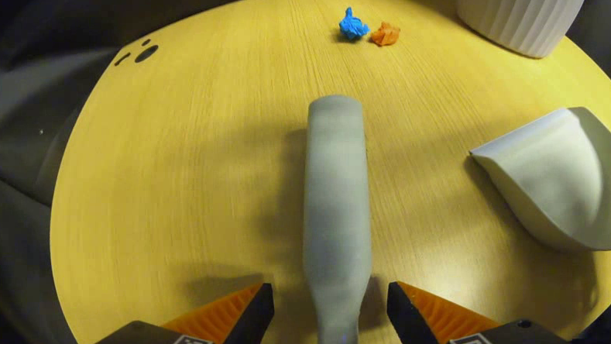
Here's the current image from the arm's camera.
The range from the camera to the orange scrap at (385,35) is 248 mm.
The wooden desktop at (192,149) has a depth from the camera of 231 mm.
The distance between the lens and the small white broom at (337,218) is 125 mm.
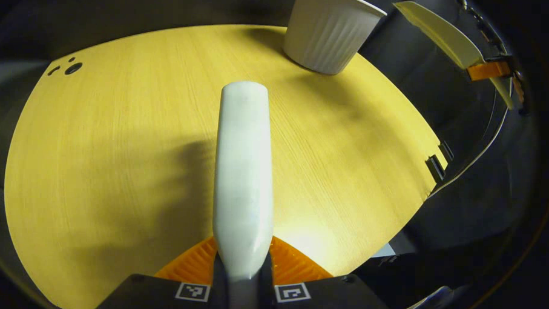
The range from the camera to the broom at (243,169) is 113 mm.
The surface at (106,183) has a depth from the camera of 160 mm.
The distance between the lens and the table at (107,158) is 173 mm.
